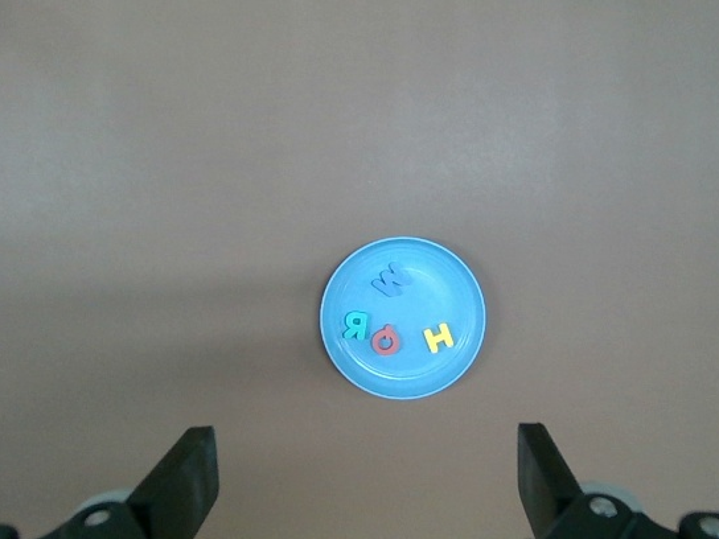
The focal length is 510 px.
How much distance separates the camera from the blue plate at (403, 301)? About 62.2 cm from the camera.
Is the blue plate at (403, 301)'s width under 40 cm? Yes.
